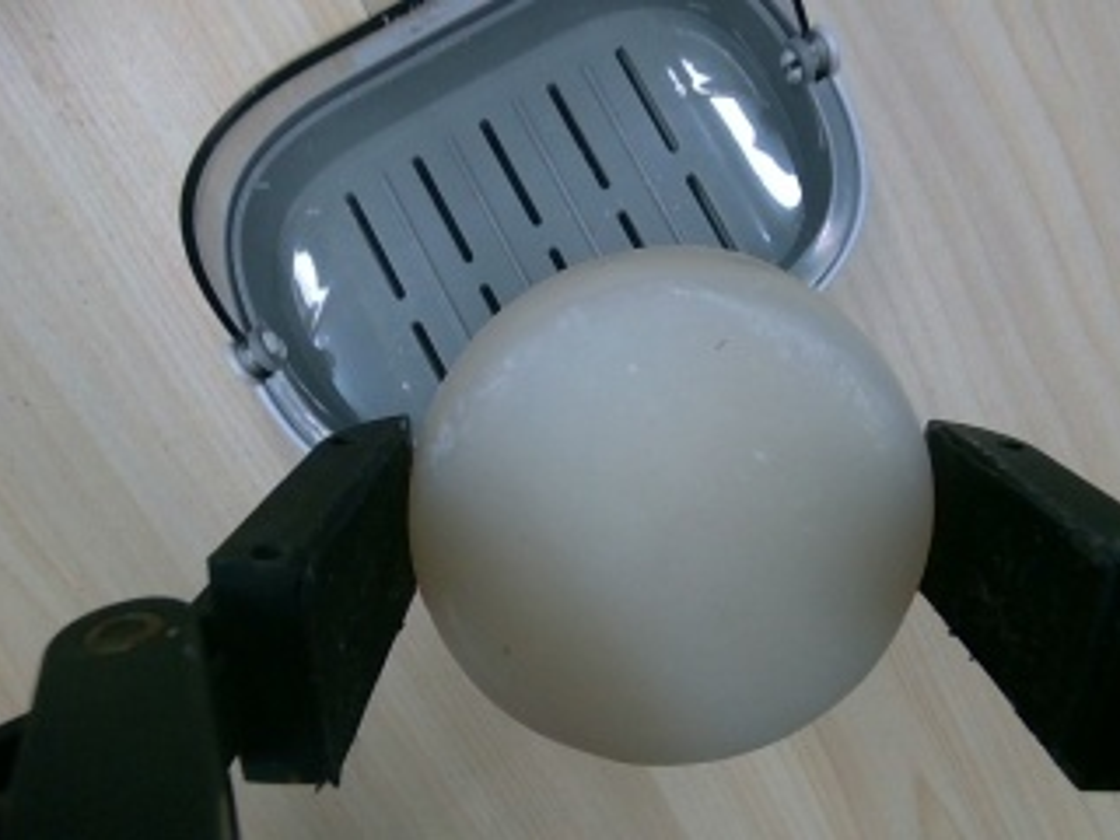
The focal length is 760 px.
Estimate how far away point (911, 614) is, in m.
0.221
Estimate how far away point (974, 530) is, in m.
0.086
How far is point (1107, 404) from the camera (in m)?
0.217
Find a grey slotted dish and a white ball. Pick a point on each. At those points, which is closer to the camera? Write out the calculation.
Grey slotted dish: pixel (435, 211), depth ≈ 18.1 cm
White ball: pixel (670, 509), depth ≈ 7.9 cm
Depths: 7.9 < 18.1
Closer to the camera: white ball
